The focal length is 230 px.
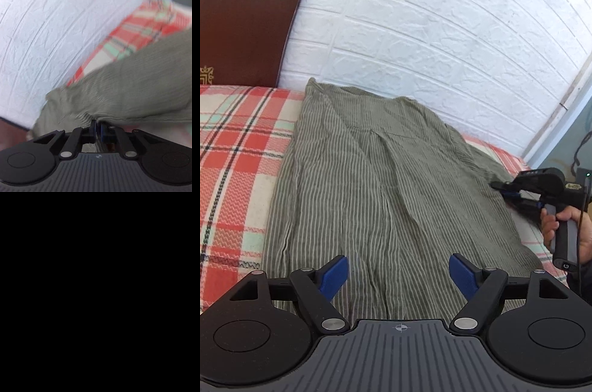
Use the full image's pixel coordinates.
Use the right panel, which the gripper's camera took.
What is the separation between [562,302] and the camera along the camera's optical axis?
2.31 inches

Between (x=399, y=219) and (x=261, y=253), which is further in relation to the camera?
(x=399, y=219)

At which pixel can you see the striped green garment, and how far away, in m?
(379, 187), 0.263 m

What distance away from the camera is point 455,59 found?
454 mm

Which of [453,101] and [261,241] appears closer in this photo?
[261,241]

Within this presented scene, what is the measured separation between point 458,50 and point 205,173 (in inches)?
21.21

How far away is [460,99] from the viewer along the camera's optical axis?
1.764 feet

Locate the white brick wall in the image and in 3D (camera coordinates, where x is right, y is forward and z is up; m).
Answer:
[421,45], at (0.054, 0.419, 0.331)

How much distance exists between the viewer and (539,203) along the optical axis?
1.101ft

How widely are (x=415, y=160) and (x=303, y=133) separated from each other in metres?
0.178

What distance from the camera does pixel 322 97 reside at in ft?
1.128

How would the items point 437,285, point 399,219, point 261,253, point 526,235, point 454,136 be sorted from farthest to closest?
point 454,136, point 526,235, point 399,219, point 437,285, point 261,253

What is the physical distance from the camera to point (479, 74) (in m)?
0.489

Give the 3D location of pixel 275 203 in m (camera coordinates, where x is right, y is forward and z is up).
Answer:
(-0.126, 0.214, -0.008)

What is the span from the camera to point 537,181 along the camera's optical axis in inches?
12.23

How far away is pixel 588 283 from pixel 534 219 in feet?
0.677

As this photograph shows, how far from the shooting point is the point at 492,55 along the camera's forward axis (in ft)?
1.476

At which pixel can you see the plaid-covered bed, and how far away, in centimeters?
(207, 157), 22.0 centimeters

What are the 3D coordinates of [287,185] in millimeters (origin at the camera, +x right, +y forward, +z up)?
(-122, 234, 13)

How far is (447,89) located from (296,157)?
420 millimetres
